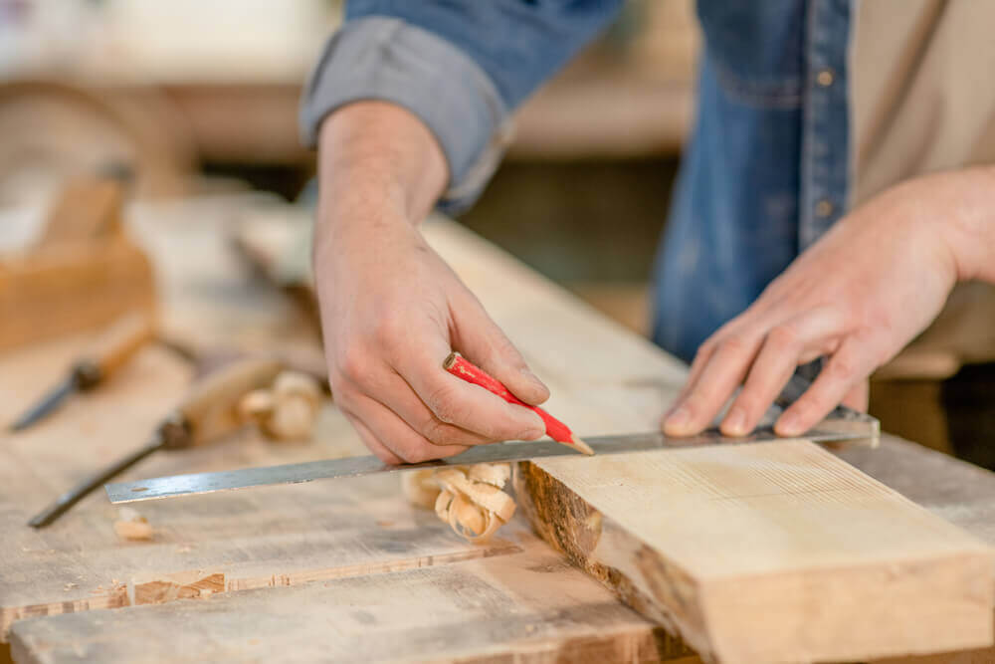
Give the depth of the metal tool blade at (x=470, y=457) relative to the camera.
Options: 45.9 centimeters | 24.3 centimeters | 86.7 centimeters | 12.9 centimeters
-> 86.7 centimeters
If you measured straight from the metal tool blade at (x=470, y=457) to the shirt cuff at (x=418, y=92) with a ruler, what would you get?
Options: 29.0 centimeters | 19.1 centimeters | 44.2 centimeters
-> 29.0 centimeters
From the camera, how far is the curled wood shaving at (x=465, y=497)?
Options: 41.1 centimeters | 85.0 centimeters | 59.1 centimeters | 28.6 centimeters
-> 85.0 centimeters
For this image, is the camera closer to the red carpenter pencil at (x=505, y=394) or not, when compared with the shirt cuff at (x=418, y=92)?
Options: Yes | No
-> Yes
